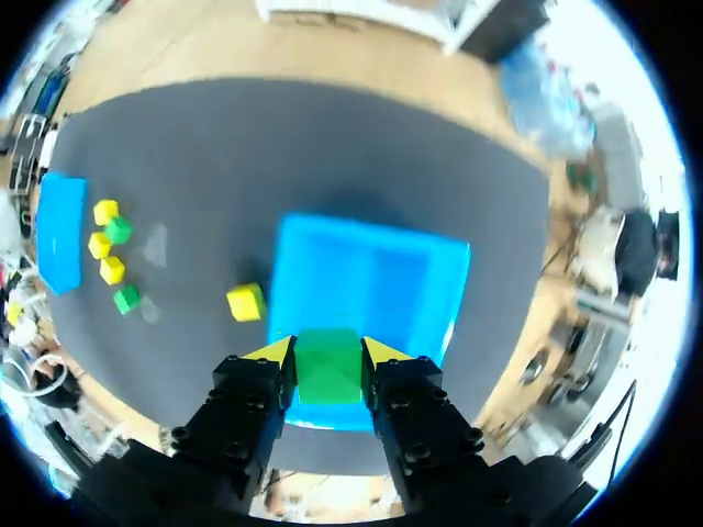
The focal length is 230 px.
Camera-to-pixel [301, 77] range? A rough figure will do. approximately 23 centimeters
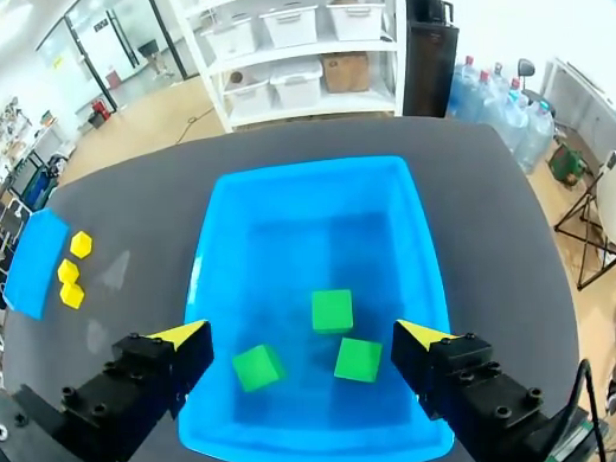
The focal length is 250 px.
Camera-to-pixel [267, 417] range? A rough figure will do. approximately 17 centimeters
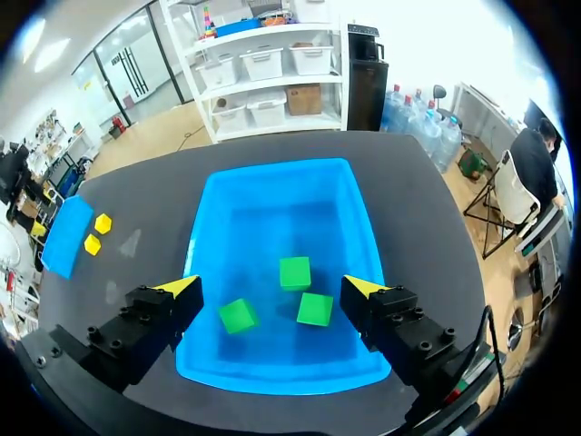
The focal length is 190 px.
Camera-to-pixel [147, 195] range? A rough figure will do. approximately 34 centimeters
